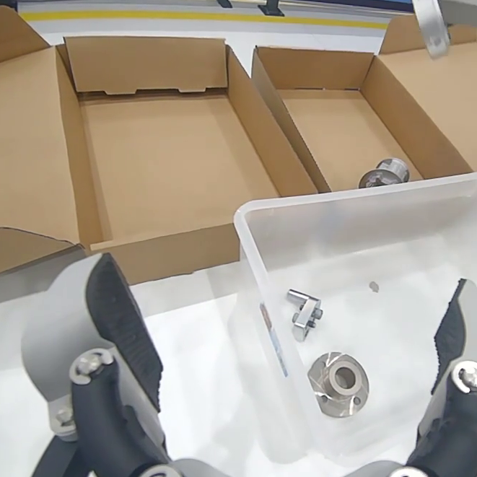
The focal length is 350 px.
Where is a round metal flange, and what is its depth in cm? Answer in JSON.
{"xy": [337, 379], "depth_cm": 30.8}
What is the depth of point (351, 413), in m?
0.299
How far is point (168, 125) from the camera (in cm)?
45.6
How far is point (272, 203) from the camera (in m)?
0.298
